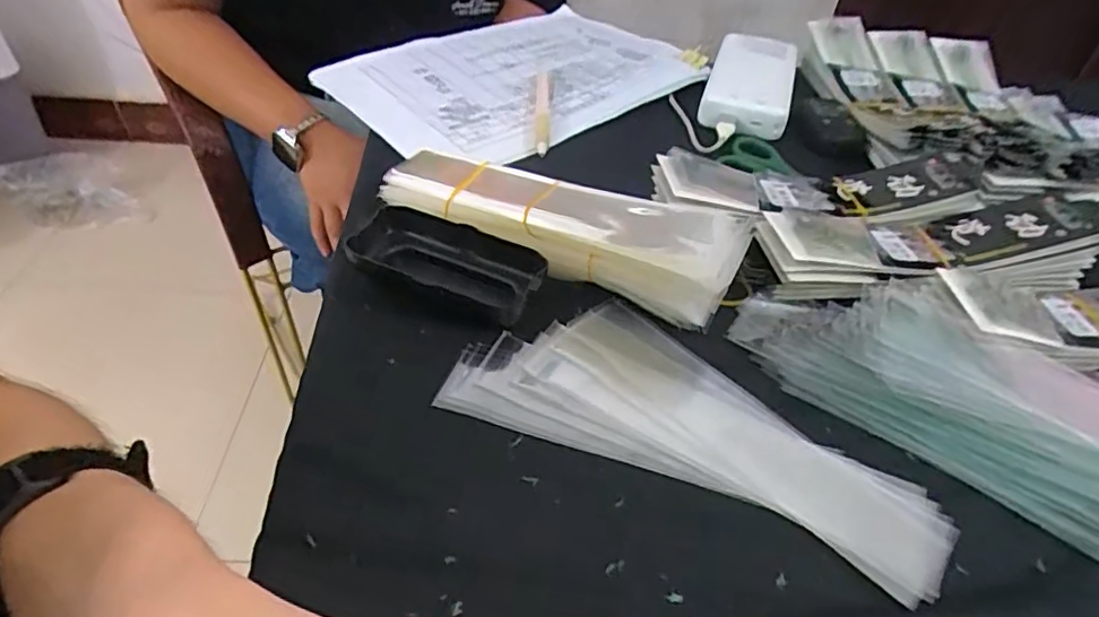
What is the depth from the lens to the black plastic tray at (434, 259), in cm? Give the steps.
Edges: (346, 238), (524, 311)
Actual size across the line of sight ≈ 11.1 cm
Apparent size = √((524 - 346)² + (311 - 238)²) = 192 px
Focal length ≈ 650 px
Distance = focal length × actual size / apparent size = 650 × 11.1 / 192 = 37.6 cm
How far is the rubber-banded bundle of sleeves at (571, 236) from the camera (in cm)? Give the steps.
Edges: (400, 163), (727, 291)
Actual size across the line of sight ≈ 20.4 cm
Apparent size = √((727 - 400)² + (291 - 163)²) = 351 px
Distance = focal length × actual size / apparent size = 650 × 20.4 / 351 = 37.8 cm
